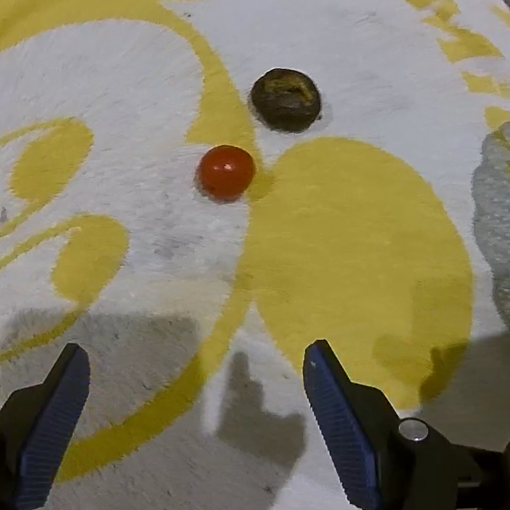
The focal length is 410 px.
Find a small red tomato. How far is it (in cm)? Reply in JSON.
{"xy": [226, 173], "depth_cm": 19.7}
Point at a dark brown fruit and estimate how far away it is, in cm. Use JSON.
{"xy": [286, 99], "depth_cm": 21.4}
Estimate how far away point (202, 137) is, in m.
0.225
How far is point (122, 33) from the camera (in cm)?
24.6
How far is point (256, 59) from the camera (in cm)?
24.5
